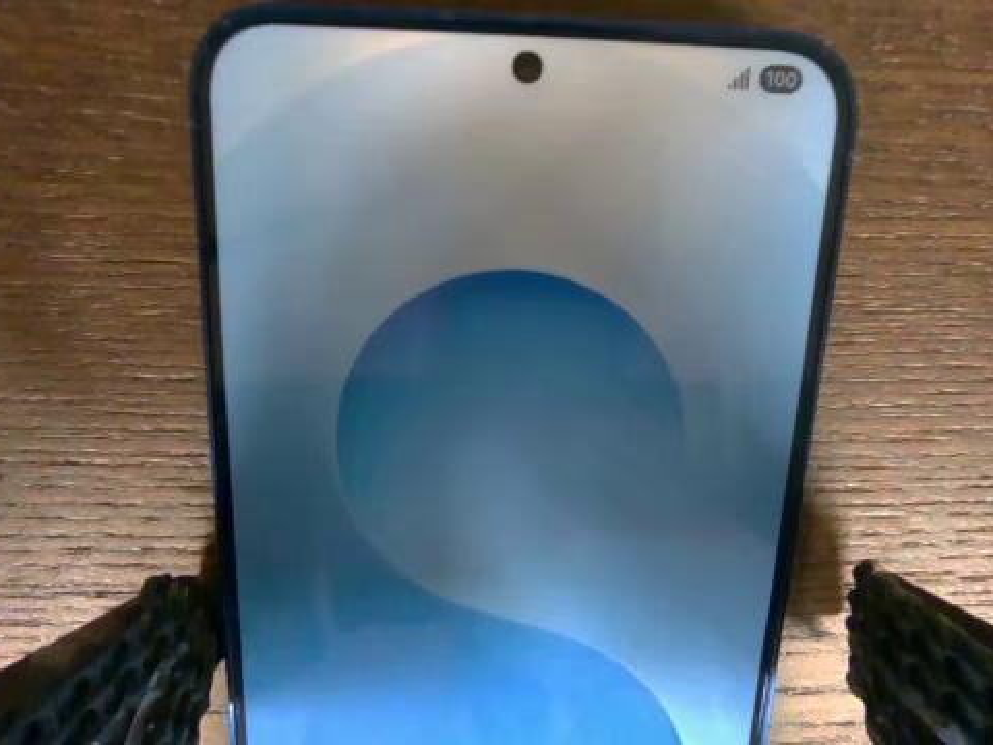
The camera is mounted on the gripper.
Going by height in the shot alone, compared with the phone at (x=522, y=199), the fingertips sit lower.
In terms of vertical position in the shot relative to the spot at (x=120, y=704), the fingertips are further up.
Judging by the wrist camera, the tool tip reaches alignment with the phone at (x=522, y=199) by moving up.
